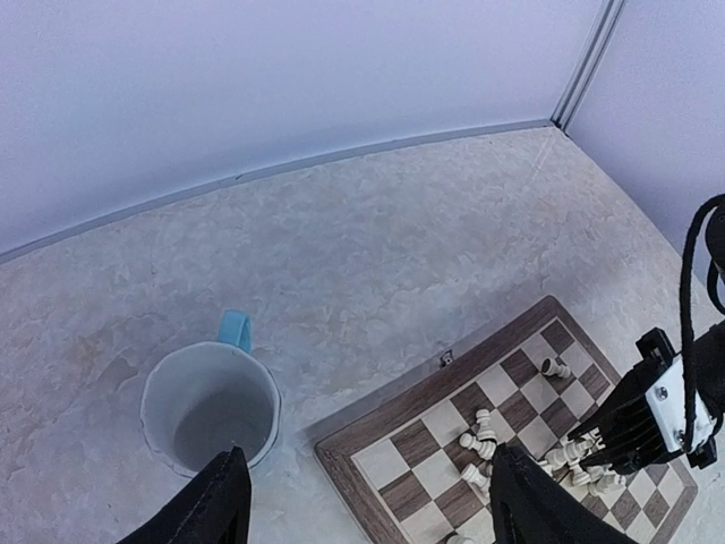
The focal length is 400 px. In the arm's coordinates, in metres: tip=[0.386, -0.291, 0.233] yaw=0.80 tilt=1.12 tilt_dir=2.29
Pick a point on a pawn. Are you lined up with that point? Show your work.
Pawn: pixel (552, 368)
Going straight down, the gripper lands at: (326, 516)
Gap right in the picture ≈ 0.198 m
Gap up in the picture ≈ 0.112 m
Picture right, in the arm's axes = (cos(yaw), sin(yaw)) = (cos(0.80), sin(0.80)) = (0.697, 0.717)
Picture up, in the arm's axes = (-sin(yaw), cos(yaw)) = (-0.717, 0.697)
Move = gap right · picture right + gap up · picture up = 0.198 · (0.697, 0.717) + 0.112 · (-0.717, 0.697) = (0.058, 0.220) m
New position = tip + move = (0.386, -0.291) + (0.058, 0.220) = (0.444, -0.071) m
Length of the move = √(0.058² + 0.220²) = 0.228 m
Lined up (within 0.02 m)? 0.228 ≥ 0.02, so no
